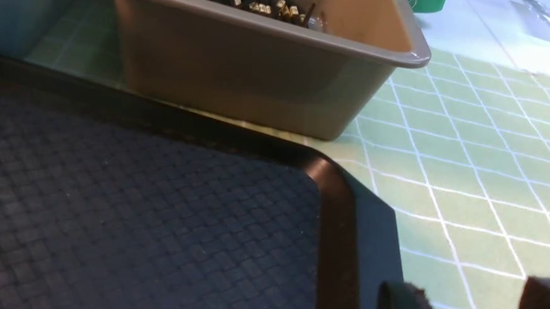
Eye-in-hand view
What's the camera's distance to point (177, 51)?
about 37.5cm
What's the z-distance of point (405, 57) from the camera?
about 37.4cm
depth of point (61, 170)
about 31.9cm
